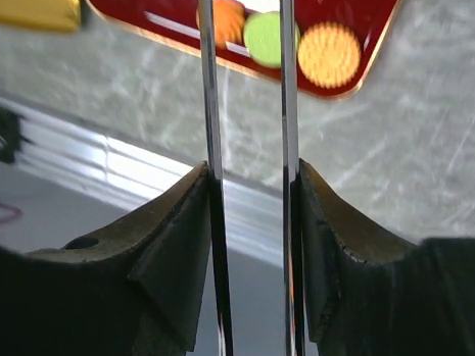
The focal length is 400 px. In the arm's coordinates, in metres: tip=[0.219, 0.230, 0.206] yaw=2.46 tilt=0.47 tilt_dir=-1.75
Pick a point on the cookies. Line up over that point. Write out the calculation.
Cookies: pixel (264, 34)
Going straight down, the gripper lands at: (320, 41)
Error right in the picture ~ -0.045 m
Error up in the picture ~ 0.003 m
Picture right, in the arm's axes = (cos(yaw), sin(yaw)) = (cos(2.46), sin(2.46)) = (-0.777, 0.630)
Picture up, in the arm's axes = (-sin(yaw), cos(yaw)) = (-0.630, -0.777)
Move = error right * picture right + error up * picture up = -0.045 * (-0.777, 0.630) + 0.003 * (-0.630, -0.777) = (0.033, -0.031) m
Target = tip + move = (0.219, 0.230) + (0.033, -0.031) = (0.252, 0.199) m
Distance to move = sqrt(0.033**2 + (-0.031)**2) = 0.045 m
Lined up to begin with (within 0.02 m)? 0.045 >= 0.02, so no
